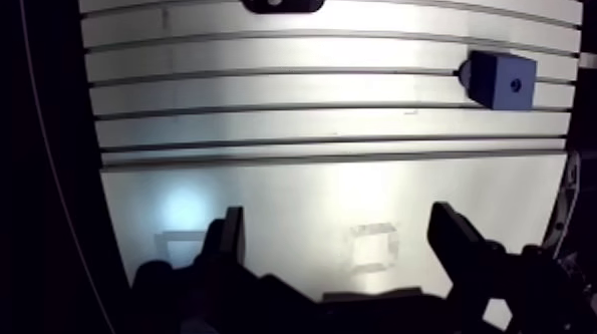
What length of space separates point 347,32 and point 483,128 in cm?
26.7

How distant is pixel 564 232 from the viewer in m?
0.631

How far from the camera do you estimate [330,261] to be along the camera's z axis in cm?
61.4

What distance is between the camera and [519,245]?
2.170ft

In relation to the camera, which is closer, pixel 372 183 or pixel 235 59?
pixel 235 59

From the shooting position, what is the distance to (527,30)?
50.5cm

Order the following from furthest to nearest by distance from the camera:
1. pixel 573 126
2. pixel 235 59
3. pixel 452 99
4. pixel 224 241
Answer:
pixel 573 126, pixel 452 99, pixel 235 59, pixel 224 241

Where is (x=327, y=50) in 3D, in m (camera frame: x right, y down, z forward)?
(0.040, -0.154, 0.496)

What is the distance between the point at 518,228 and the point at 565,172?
5.68 inches

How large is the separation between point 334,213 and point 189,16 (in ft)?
1.151

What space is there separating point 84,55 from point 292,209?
14.83 inches

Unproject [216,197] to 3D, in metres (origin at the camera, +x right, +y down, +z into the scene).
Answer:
(-0.119, 0.044, 0.550)

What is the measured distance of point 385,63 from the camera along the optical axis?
0.510 metres

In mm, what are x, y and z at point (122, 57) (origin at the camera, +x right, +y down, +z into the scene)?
(-236, -150, 469)

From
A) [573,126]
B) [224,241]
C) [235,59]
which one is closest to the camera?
[224,241]

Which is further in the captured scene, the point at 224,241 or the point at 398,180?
the point at 398,180

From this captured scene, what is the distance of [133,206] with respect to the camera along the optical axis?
21.36 inches

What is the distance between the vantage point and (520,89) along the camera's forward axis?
18.45 inches

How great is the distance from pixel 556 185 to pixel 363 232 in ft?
1.291

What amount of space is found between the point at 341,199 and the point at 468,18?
33.1cm

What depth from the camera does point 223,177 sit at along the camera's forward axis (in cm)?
54.0

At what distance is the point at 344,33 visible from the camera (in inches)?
19.53

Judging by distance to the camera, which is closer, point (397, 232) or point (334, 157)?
point (334, 157)
